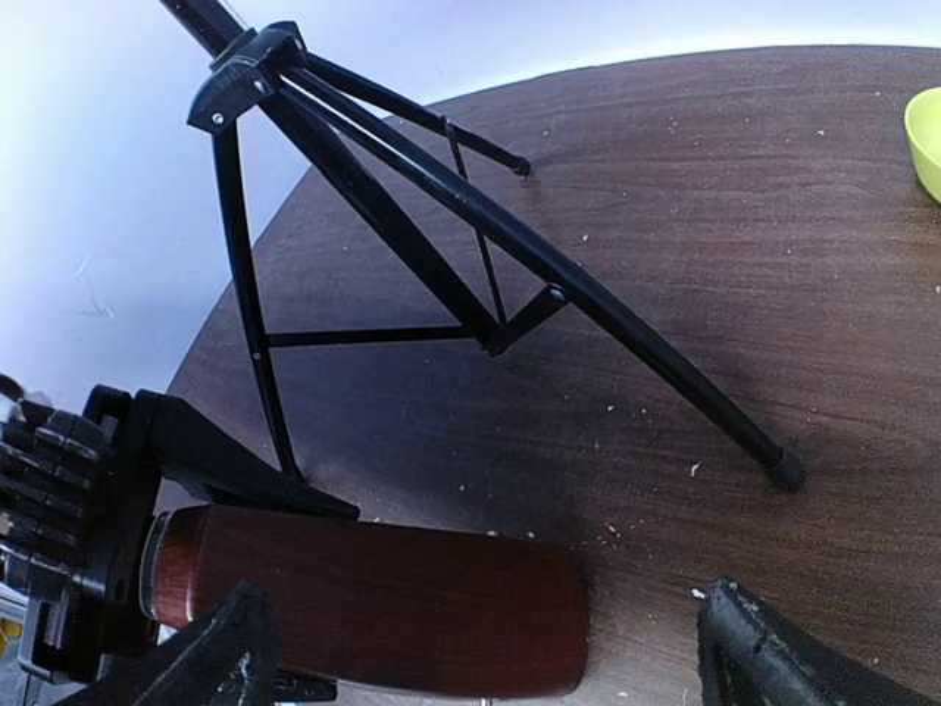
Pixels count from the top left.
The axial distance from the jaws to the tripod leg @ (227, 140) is 157 mm.
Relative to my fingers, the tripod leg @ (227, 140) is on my left.
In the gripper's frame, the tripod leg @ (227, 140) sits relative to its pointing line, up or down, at 97 mm up.
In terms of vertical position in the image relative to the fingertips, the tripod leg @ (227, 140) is further up.
